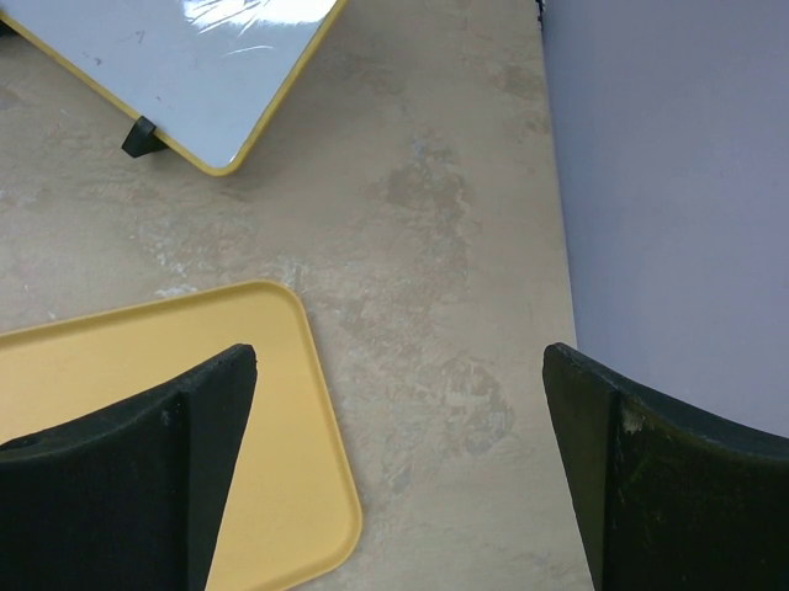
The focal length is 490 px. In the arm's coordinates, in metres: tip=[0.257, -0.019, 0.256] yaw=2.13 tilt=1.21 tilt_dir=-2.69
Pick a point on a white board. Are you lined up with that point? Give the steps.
White board: at (201, 67)
Going straight down, the gripper lands at: (319, 414)
Offset right in the image ~ -0.107 m
Offset up in the image ~ 0.250 m
Image right, in the arm's axes = (cos(yaw), sin(yaw)) = (cos(2.13), sin(2.13)) = (-0.531, 0.848)
Image up, in the arm's axes = (-sin(yaw), cos(yaw)) = (-0.848, -0.531)
Move = offset right * image right + offset up * image up = -0.107 * (-0.531, 0.848) + 0.250 * (-0.848, -0.531) = (-0.155, -0.223) m
New position = tip + move = (0.257, -0.019) + (-0.155, -0.223) = (0.102, -0.242) m
Distance to move = sqrt((-0.155)**2 + (-0.223)**2) = 0.272 m
Lined up (within 0.02 m)? 0.272 >= 0.02, so no
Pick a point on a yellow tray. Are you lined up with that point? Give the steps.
Yellow tray: at (291, 523)
Going straight down, the gripper lands at: (319, 414)
Offset right in the image ~ -0.016 m
Offset up in the image ~ -0.078 m
Image right, in the arm's axes = (cos(yaw), sin(yaw)) = (cos(2.13), sin(2.13)) = (-0.531, 0.848)
Image up, in the arm's axes = (-sin(yaw), cos(yaw)) = (-0.848, -0.531)
Move = offset right * image right + offset up * image up = -0.016 * (-0.531, 0.848) + (-0.078) * (-0.848, -0.531) = (0.075, 0.028) m
New position = tip + move = (0.257, -0.019) + (0.075, 0.028) = (0.332, 0.009) m
Distance to move = sqrt(0.075**2 + 0.028**2) = 0.080 m
Lined up (within 0.02 m)? 0.080 >= 0.02, so no
